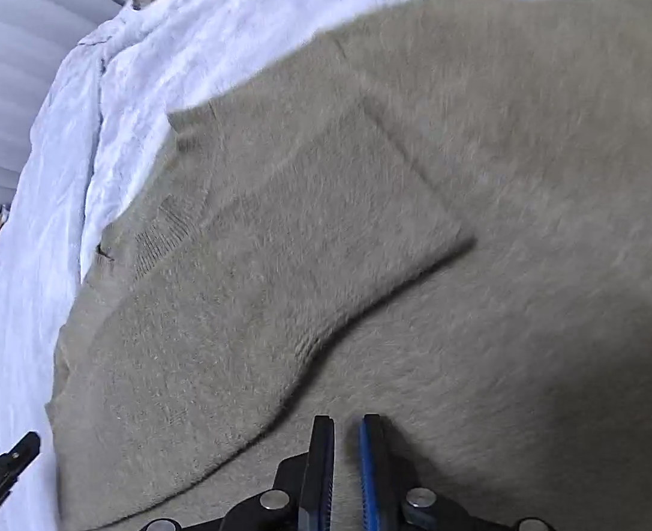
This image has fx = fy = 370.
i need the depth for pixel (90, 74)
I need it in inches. roughly 21 inches
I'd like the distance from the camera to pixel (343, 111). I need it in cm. roughly 15 centimeters
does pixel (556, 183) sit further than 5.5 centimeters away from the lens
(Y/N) Y
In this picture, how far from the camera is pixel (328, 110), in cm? roughly 16 centimeters
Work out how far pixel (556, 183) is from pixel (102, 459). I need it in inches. roughly 12 inches
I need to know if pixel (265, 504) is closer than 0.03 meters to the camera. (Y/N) N
